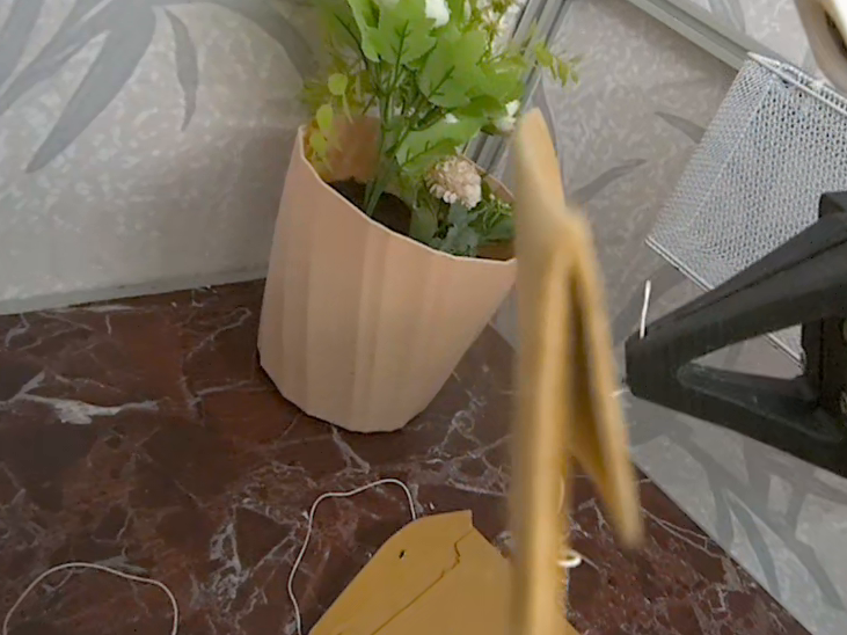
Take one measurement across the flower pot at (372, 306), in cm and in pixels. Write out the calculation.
Physical size ≈ 16.1 cm
Edge pixels: (271, 251), (455, 365)
Size in pixels = √((455 − 271)² + (365 − 251)²) = 216 px
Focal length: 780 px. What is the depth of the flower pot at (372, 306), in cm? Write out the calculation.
Distance from the camera = focal length × physical size / size in pixels = 780 × 16.1 / 216 = 58.1 cm
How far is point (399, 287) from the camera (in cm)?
54.7
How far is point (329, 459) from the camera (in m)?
0.599
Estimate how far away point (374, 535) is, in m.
0.558
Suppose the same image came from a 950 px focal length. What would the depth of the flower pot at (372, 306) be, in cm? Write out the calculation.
Distance from the camera = focal length × physical size / size in pixels = 950 × 16.1 / 216 = 70.8 cm
